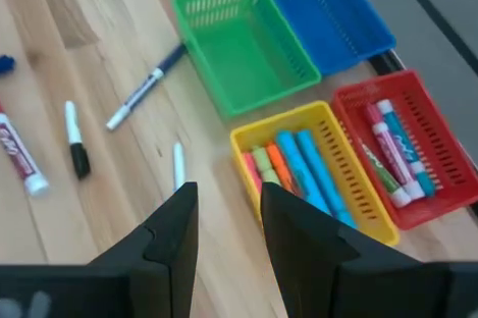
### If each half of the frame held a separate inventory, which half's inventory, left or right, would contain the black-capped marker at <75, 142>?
left

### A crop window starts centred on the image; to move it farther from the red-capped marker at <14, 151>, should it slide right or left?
right

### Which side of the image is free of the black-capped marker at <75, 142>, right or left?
right

